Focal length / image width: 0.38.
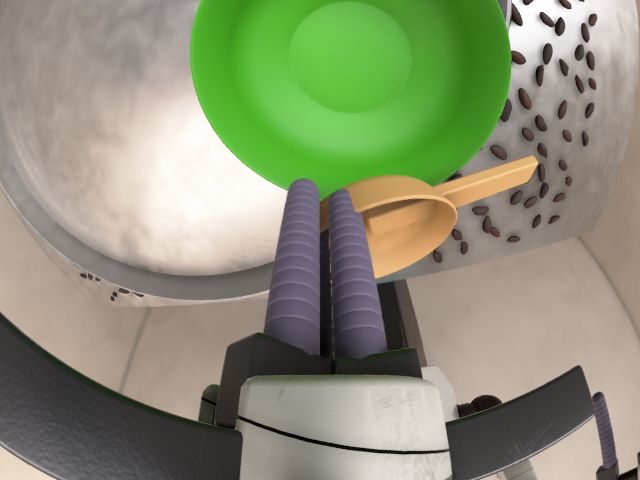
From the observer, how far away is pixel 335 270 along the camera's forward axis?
90 mm

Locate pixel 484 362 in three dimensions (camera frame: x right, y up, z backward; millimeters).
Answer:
(826, -615, -923)

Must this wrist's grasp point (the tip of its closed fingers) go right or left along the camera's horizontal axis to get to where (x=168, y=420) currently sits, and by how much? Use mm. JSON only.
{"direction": "left", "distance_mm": 22}

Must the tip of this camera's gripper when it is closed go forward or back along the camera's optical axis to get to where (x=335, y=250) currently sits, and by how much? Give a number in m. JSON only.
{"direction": "back", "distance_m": 0.041}

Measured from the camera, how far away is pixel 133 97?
20.6 cm

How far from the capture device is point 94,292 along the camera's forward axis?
0.538m

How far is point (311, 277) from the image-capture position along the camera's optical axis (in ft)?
0.255

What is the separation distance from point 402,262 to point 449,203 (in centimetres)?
9.1

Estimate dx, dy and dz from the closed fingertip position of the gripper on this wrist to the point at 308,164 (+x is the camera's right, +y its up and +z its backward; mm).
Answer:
(-11, 52, -94)

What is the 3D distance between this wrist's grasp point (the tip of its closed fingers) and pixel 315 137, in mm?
132

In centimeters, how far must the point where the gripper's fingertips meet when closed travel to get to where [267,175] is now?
8.6

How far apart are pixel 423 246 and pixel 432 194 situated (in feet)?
0.281

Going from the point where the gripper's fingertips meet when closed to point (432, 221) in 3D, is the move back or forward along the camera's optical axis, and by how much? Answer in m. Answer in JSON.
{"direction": "forward", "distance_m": 0.037}

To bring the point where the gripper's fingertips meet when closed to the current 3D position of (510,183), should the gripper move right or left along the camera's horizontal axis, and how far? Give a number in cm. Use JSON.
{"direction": "right", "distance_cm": 15.9}

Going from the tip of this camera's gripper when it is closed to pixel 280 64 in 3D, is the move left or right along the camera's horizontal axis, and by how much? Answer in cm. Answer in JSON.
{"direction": "left", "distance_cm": 3.9}

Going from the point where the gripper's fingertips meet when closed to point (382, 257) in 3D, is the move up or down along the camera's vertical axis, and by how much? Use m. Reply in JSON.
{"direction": "down", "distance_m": 0.039}

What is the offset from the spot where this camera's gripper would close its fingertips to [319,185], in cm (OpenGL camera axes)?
(-0.1, 2.8, -8.6)

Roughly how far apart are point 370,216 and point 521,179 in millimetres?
143

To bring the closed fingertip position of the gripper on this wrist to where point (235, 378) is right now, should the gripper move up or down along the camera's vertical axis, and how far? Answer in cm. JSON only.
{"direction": "down", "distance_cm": 5.4}

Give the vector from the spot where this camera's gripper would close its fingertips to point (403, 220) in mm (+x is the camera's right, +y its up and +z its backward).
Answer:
(61, -9, -32)
